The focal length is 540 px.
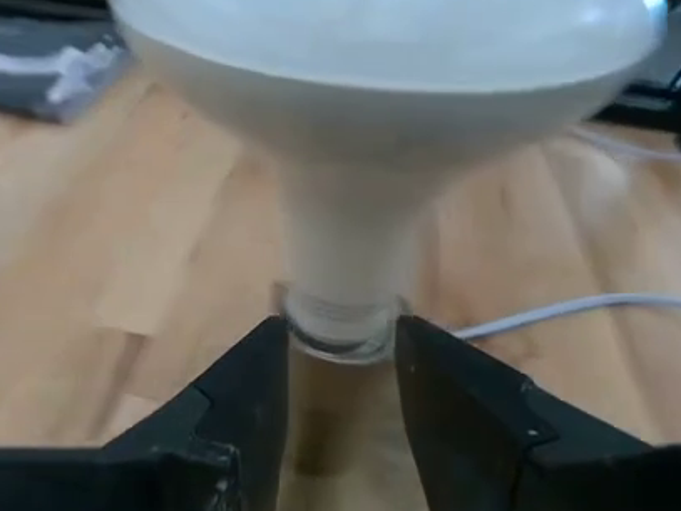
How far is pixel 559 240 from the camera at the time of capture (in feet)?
1.106

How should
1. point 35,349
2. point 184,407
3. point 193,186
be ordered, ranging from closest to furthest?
point 184,407 < point 35,349 < point 193,186

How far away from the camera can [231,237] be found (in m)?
0.294

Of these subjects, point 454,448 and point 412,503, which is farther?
point 412,503

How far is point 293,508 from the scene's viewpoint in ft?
0.620

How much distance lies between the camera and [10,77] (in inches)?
14.71

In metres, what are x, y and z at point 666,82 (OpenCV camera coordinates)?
(0.281, -0.149, 0.488)

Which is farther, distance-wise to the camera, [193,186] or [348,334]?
[193,186]

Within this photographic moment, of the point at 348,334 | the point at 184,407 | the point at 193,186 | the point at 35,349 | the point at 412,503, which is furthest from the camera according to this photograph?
the point at 193,186

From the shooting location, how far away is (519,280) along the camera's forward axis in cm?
30.3

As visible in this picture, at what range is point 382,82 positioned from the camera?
0.233 ft

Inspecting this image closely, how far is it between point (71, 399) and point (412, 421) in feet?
0.531

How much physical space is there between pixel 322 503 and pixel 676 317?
220 mm

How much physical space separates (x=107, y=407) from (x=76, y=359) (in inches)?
1.14

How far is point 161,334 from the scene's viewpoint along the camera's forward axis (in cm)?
23.6

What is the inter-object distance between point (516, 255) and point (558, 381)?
3.42 inches

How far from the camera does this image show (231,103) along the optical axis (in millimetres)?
76

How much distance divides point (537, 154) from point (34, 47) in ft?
1.321

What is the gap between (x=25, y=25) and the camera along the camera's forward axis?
0.441 metres

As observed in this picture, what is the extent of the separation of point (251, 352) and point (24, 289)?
0.678 ft

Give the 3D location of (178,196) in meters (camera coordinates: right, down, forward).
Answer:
(-0.096, -0.034, 0.312)

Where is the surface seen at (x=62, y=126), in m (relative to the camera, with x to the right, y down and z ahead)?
(-0.188, -0.087, 0.351)

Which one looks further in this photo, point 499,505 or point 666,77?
point 666,77
